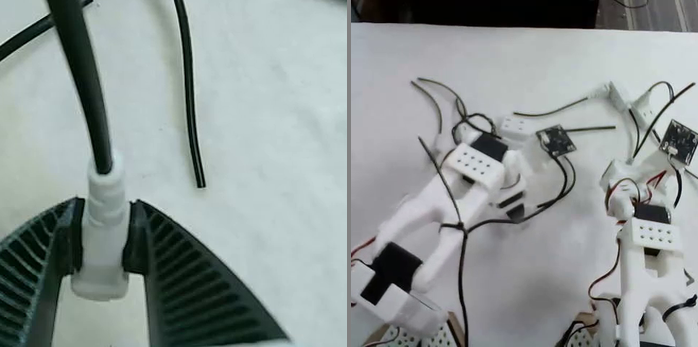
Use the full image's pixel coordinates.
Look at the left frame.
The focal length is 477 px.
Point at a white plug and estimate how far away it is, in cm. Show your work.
Location: (101, 246)
Opposite edges: (81, 224), (127, 226)
Span in pixels = √((127 - 81)² + (226 - 224)²) = 46 px
Actual span ≈ 1.2 cm
Depth = focal length · actual span / span in pixels = 477 · 1.2 / 46 = 12.4 cm
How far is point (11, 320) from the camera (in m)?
0.090
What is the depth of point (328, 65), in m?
0.179
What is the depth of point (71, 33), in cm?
7.9
